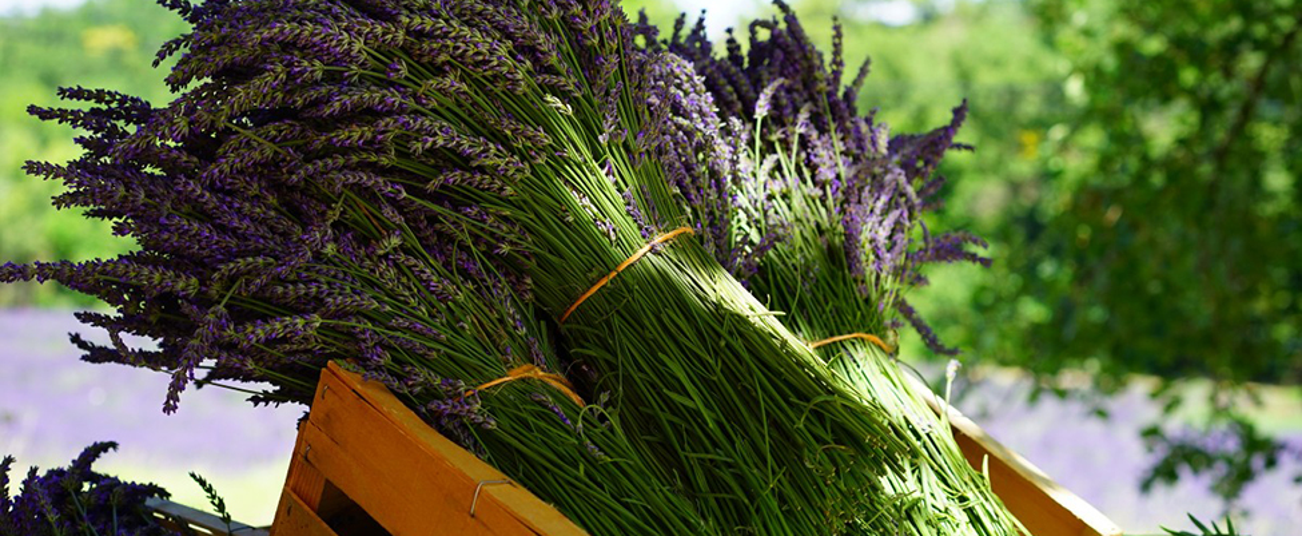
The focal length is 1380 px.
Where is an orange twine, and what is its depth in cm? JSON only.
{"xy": [624, 266], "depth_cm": 78.0}
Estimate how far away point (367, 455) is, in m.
0.734
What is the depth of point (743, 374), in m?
0.781
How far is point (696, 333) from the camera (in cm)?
78.7
